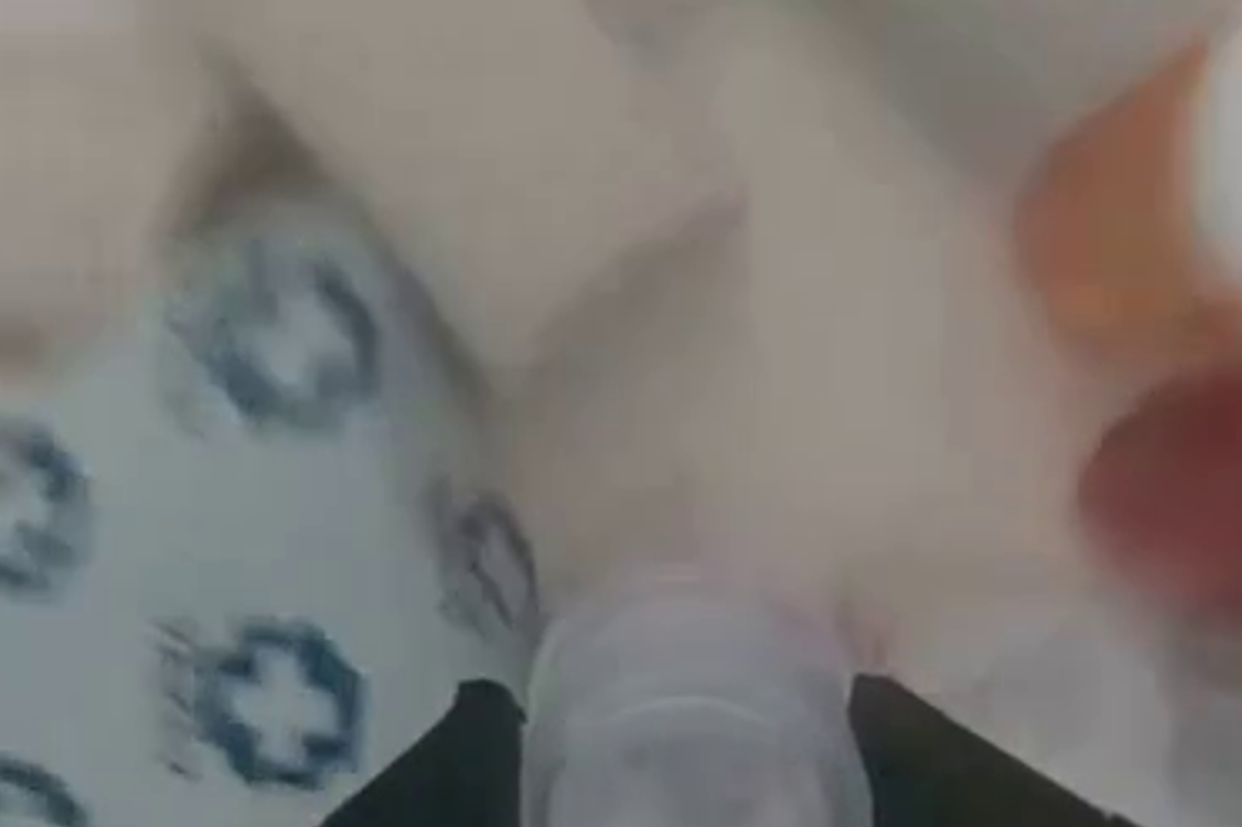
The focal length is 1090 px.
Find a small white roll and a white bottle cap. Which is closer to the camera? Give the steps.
Small white roll: pixel (473, 108), depth ~ 14.3 cm
White bottle cap: pixel (694, 788), depth ~ 9.2 cm
Comparison: 9.2 < 14.3
Closer to the camera: white bottle cap
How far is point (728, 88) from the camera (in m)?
0.167
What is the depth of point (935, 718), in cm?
9.5
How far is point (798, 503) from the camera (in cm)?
18.7
